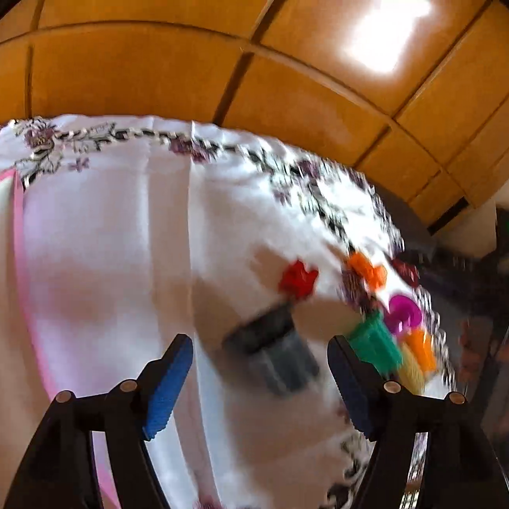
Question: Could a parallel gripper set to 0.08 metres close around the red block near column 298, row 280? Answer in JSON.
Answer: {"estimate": true}

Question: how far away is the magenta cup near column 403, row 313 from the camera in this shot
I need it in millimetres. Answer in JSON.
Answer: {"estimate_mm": 245}

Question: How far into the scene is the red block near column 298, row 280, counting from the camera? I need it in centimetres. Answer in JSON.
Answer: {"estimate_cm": 22.6}

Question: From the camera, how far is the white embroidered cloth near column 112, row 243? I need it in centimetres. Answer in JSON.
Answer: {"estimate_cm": 17.1}

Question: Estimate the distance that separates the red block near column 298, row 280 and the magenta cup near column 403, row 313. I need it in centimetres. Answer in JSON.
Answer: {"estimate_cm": 14.1}

